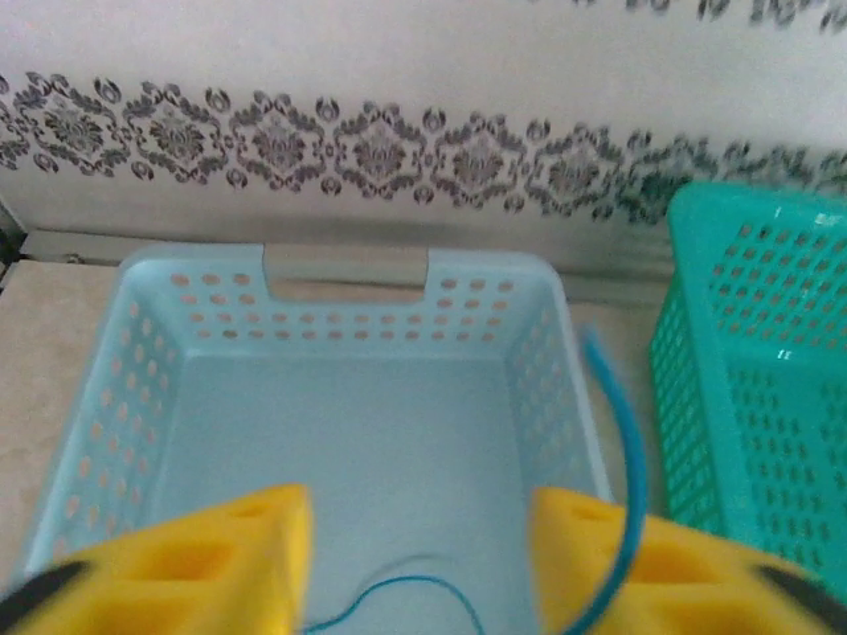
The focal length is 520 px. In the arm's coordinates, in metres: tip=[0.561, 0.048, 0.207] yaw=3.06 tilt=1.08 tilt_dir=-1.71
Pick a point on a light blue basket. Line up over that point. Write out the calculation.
Light blue basket: at (421, 416)
Spot straight below the gripper: (372, 619)
Offset right in the image ≈ 0.022 m
Offset up in the image ≈ 0.101 m
Image right, in the arm's axes = (cos(yaw), sin(yaw)) = (cos(3.06), sin(3.06)) = (-0.997, 0.082)
Image up, in the arm's axes = (-sin(yaw), cos(yaw)) = (-0.082, -0.997)
Move = offset right · image right + offset up · image up = 0.022 · (-0.997, 0.082) + 0.101 · (-0.082, -0.997) = (-0.030, -0.099) m
New position = tip + move = (0.561, 0.048) + (-0.030, -0.099) = (0.531, -0.051) m
Distance to move = √((-0.030)² + (-0.099)²) = 0.103 m
Lined up before the move (within 0.02 m)? 0.103 ≥ 0.02, so no
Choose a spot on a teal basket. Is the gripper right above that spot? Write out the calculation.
Teal basket: at (748, 347)
Spot straight below the gripper: (372, 619)
Offset right in the image ≈ 0.233 m
Offset up in the image ≈ 0.157 m
Image right, in the arm's axes = (cos(yaw), sin(yaw)) = (cos(3.06), sin(3.06)) = (-0.997, 0.082)
Image up, in the arm's axes = (-sin(yaw), cos(yaw)) = (-0.082, -0.997)
Move = offset right · image right + offset up · image up = 0.233 · (-0.997, 0.082) + 0.157 · (-0.082, -0.997) = (-0.245, -0.137) m
New position = tip + move = (0.561, 0.048) + (-0.245, -0.137) = (0.316, -0.089) m
Distance to move = √((-0.245)² + (-0.137)²) = 0.281 m
Lined up (within 0.02 m)? 0.281 ≥ 0.02, so no
